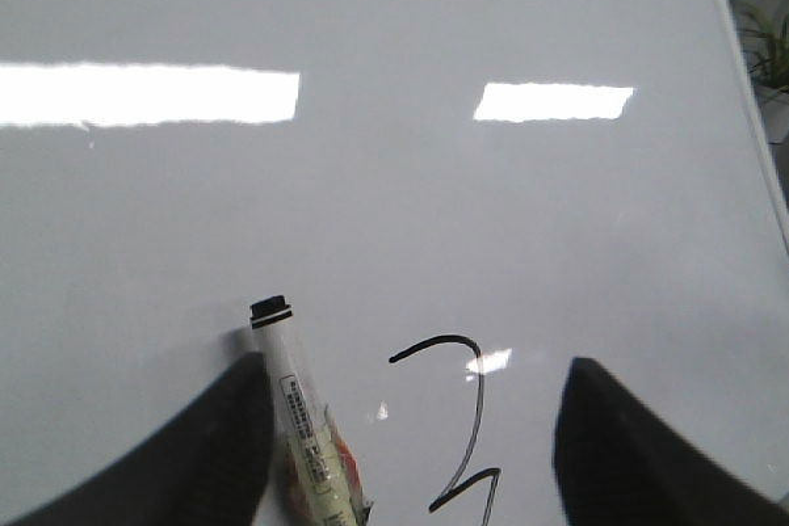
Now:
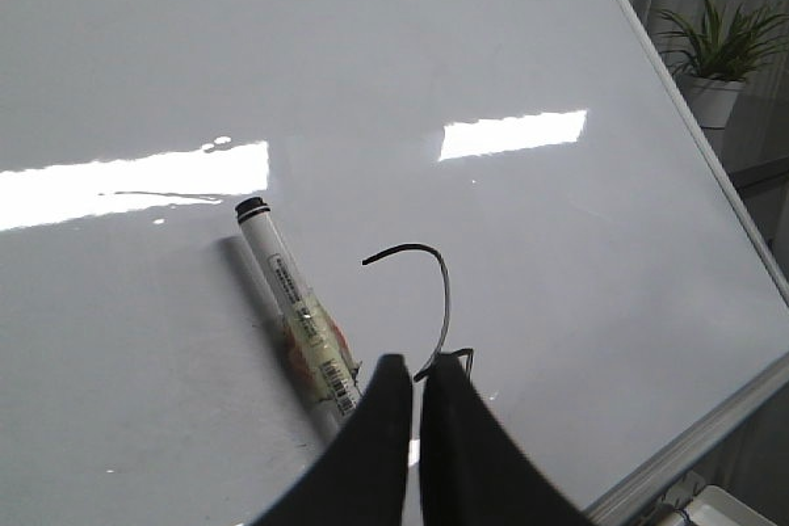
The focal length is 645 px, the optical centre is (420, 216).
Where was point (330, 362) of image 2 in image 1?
[337, 516]
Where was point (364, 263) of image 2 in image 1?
[391, 360]
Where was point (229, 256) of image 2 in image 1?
[235, 354]
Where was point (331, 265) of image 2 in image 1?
[355, 364]
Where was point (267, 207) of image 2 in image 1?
[289, 311]
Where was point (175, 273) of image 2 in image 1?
[168, 378]
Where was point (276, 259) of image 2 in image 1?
[290, 381]
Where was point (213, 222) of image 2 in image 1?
[223, 308]
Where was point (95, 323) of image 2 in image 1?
[61, 447]
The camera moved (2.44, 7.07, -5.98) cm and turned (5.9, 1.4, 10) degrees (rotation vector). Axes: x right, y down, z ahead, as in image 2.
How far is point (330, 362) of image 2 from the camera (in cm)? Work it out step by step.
In image 1: (337, 516)
Lens distortion: small
Without the rotation = (337, 516) rotated by (-5.9, -1.4, -10) degrees = (378, 614)
Shift in y = 614 - 362 = 252 px
Pixels from centre = 614 - 216 = 398 px
Depth = (focal length * move down - pixels from centre * move ahead) / shift = (645 * 7.07 - 398 * (-5.98)) / 252 = (4560.15 - (-2380.04)) / 252 = 6940.19 / 252 = 27.5 cm
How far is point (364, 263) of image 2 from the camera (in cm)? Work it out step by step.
In image 1: (391, 360)
Lens distortion: small
Without the rotation = (391, 360) rotated by (-5.9, -1.4, -10) degrees = (406, 436)
Shift in y = 436 - 263 = 173 px
Pixels from centre = 436 - 216 = 220 px
Depth = (focal length * move down - pixels from centre * move ahead) / shift = (645 * 7.07 - 220 * (-5.98)) / 173 = (4560.15 - (-1315.6)) / 173 = 5875.75 / 173 = 34.0 cm
